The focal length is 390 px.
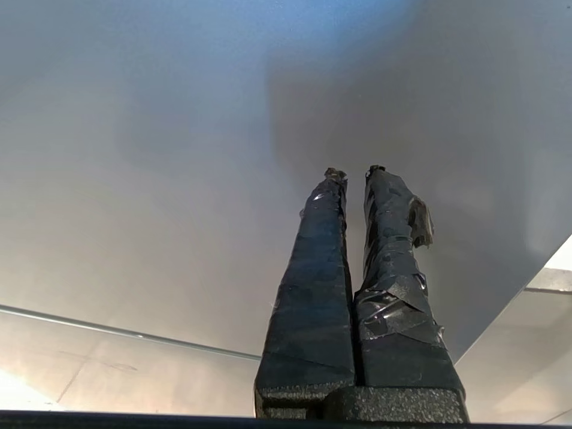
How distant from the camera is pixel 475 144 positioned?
0.26 meters

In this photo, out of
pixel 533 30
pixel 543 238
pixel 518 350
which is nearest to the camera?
pixel 533 30

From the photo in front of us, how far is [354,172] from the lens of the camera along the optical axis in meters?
0.28

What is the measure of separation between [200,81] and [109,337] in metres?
0.35

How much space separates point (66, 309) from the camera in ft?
1.47

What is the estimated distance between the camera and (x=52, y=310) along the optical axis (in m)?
0.45

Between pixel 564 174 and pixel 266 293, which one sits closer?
pixel 564 174

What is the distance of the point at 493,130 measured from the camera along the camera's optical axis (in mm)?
255

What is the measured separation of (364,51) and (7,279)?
1.376ft

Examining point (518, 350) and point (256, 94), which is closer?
point (256, 94)

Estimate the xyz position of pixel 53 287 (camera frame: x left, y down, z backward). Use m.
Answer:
(0.245, 0.078, -0.423)

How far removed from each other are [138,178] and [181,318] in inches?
7.57

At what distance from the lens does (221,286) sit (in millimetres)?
394

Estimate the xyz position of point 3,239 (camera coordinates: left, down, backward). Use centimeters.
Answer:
(26.3, 2.3, -37.6)

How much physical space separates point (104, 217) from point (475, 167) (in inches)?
11.94

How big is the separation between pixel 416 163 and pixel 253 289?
205mm

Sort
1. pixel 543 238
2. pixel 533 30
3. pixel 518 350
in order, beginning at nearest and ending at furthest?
pixel 533 30
pixel 543 238
pixel 518 350

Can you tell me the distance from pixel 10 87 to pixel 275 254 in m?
0.23

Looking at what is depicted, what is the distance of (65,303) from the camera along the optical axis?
44.1 cm

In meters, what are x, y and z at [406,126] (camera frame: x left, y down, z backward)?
(-0.082, -0.059, -0.260)

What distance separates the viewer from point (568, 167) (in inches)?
10.51

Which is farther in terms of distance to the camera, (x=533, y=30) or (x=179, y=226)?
(x=179, y=226)

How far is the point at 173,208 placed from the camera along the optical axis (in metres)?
0.33
